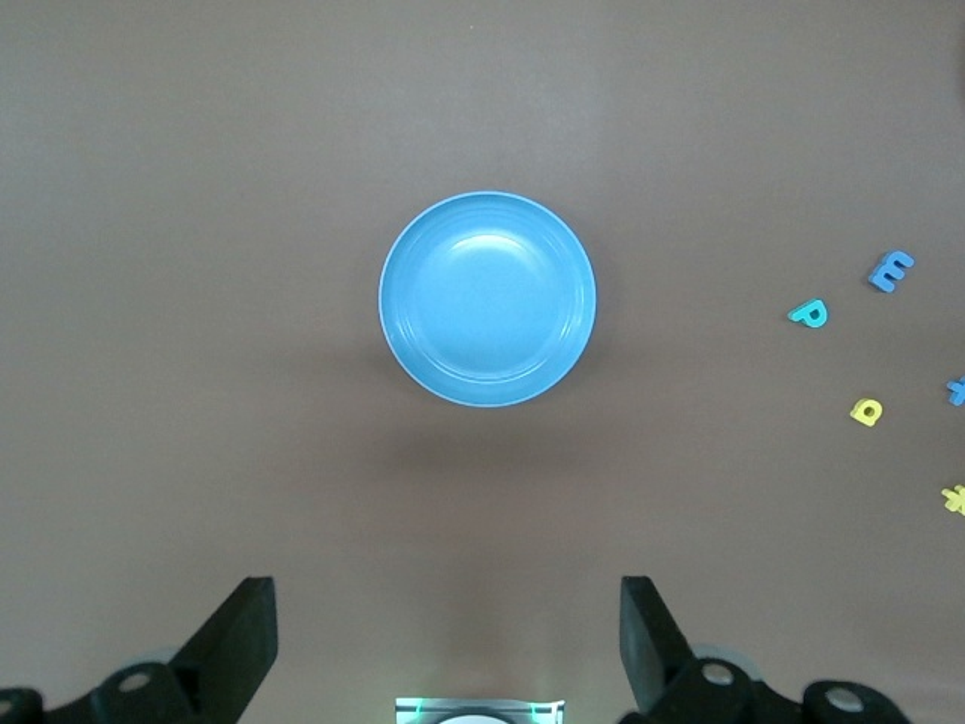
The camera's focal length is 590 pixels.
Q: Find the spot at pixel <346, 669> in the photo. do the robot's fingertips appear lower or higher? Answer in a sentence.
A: The robot's fingertips are higher in the photo.
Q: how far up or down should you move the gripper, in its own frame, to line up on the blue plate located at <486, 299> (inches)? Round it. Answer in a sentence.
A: The up/down move of the end effector in its own frame that lines it up with the blue plate located at <486, 299> is 4 in up.
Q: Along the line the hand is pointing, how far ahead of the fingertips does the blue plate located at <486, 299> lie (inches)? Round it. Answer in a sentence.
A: Only counting the approach direction, the blue plate located at <486, 299> is forward of the fingertip plane by 16 in.
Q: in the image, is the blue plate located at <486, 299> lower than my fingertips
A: No.
